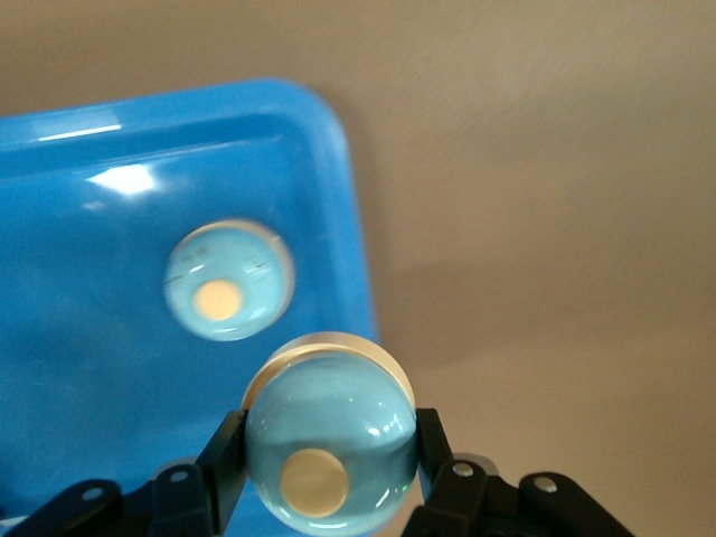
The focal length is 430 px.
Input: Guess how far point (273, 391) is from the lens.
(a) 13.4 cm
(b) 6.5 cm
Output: a
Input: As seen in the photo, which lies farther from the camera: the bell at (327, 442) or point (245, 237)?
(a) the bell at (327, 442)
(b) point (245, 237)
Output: b
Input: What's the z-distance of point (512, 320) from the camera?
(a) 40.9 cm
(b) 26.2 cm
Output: b
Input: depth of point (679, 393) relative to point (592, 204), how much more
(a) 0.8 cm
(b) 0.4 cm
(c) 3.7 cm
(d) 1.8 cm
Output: c
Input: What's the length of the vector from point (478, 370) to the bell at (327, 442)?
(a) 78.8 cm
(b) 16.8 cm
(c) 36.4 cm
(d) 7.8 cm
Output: b
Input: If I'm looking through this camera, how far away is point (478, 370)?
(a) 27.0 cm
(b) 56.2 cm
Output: a
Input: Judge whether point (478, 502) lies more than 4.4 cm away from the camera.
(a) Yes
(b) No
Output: a
